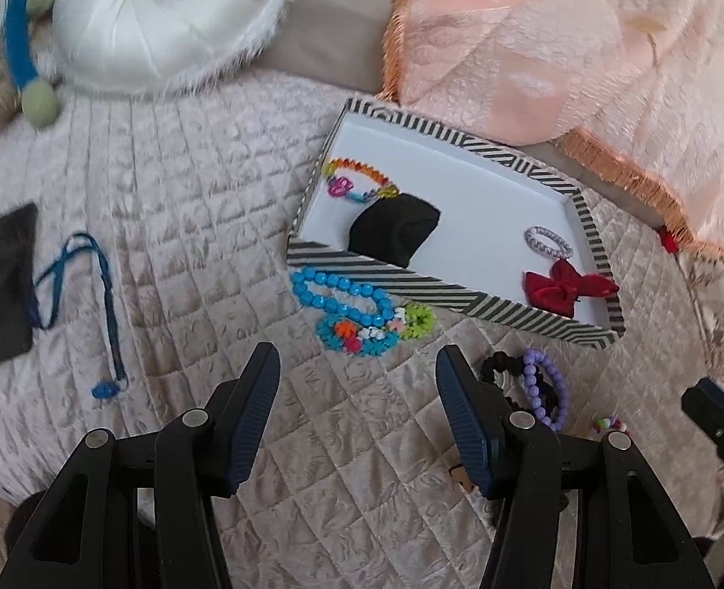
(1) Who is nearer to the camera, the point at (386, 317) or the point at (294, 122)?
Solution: the point at (386, 317)
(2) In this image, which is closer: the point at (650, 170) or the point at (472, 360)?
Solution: the point at (472, 360)
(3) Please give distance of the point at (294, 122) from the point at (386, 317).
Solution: 268 millimetres
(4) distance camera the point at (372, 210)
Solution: 269 millimetres
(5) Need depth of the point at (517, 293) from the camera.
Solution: 311 millimetres
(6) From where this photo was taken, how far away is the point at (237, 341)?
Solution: 224 millimetres
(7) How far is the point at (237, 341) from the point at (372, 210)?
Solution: 142 millimetres
